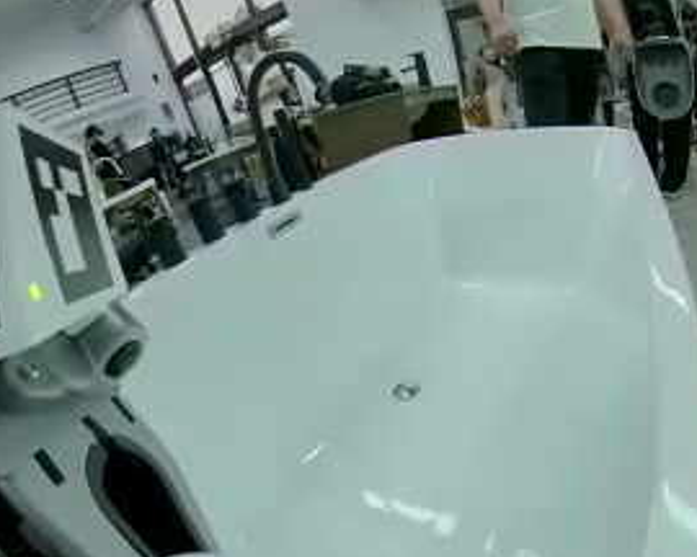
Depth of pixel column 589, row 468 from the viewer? It's 53.0 cm away.
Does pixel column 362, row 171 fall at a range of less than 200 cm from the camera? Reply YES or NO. YES.
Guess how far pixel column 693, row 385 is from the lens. Somewhere near 14.7 cm.
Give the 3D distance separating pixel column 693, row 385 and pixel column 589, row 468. roughly 51.8 cm
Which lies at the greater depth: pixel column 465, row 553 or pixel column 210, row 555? It's pixel column 465, row 553.
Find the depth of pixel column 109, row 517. Its depth is about 10.1 cm.
